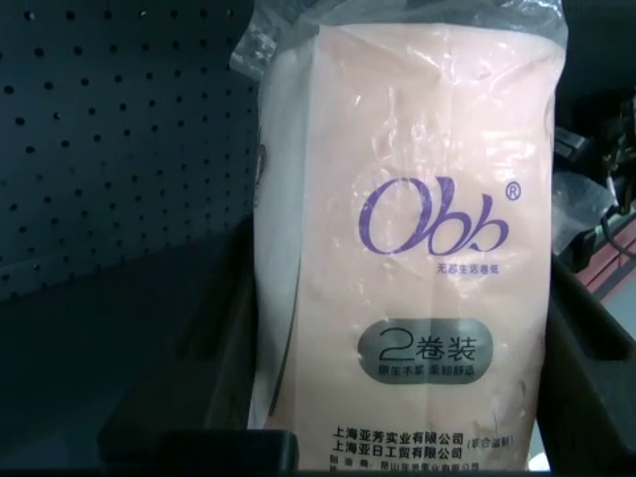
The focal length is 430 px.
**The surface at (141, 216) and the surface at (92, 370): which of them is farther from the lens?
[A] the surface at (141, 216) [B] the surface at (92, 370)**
[A]

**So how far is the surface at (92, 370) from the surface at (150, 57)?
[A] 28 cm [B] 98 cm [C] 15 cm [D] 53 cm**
[A]

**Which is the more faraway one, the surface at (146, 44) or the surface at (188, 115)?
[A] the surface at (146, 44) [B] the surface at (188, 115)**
[B]

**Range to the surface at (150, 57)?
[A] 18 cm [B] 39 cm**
[B]

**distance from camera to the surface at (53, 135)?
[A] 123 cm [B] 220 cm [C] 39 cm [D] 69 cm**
[C]

